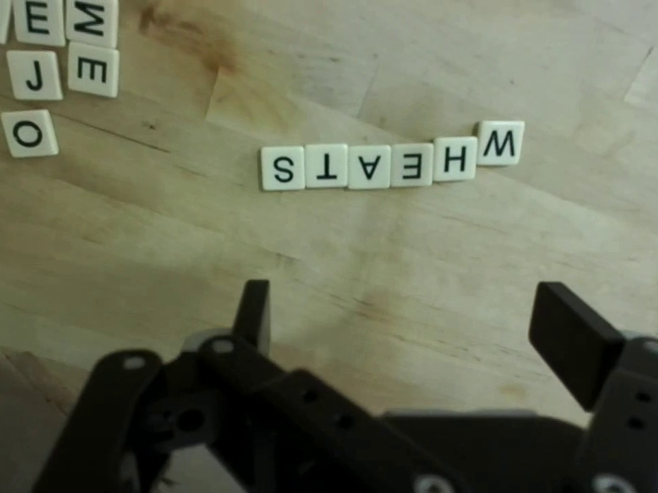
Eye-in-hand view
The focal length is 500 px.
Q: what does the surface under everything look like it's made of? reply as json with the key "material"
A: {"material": "wood"}
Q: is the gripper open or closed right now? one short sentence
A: the gripper is open.
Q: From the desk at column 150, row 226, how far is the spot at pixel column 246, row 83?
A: 77 millimeters
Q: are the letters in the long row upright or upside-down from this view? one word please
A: upside-down
